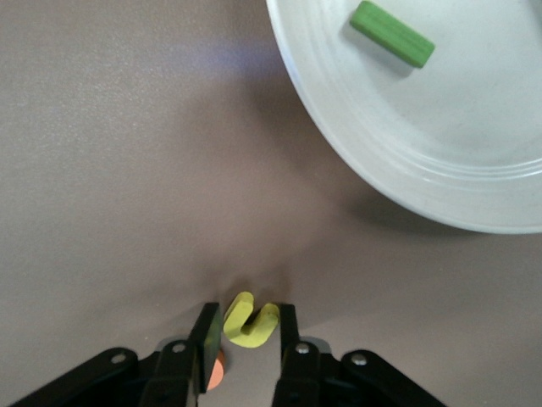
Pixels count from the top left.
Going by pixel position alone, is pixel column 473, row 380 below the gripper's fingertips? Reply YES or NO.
YES
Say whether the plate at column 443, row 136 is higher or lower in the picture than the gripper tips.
higher
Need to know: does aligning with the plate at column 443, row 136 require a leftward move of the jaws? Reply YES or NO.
NO
